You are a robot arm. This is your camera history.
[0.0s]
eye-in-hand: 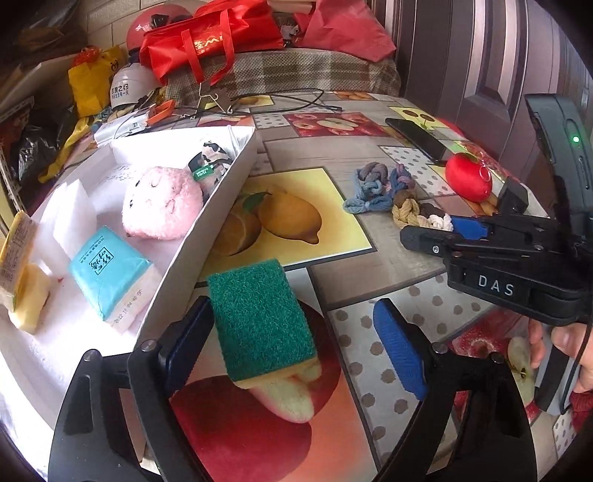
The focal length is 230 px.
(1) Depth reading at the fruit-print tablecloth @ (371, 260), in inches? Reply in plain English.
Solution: About 6.2 inches.
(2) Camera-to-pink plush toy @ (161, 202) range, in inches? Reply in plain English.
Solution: About 5.5 inches.
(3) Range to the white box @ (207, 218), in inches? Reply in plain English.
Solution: I'd estimate 5.6 inches.
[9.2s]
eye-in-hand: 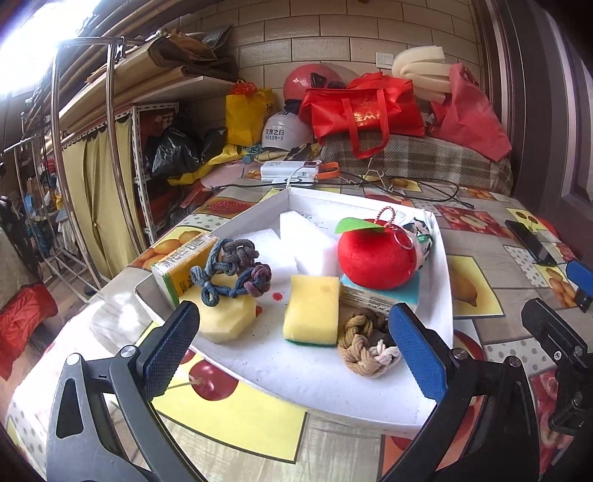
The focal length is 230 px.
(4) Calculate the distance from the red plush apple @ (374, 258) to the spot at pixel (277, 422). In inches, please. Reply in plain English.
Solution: Estimated: 5.2 inches.
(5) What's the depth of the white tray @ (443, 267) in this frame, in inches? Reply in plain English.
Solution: It's roughly 7.5 inches from the lens.
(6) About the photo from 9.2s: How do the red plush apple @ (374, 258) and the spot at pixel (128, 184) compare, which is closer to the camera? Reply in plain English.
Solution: The red plush apple @ (374, 258) is closer.
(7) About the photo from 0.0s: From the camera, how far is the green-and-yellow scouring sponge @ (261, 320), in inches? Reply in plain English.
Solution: It's 3.8 inches away.
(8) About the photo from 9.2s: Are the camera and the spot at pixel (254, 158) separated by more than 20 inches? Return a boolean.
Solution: true
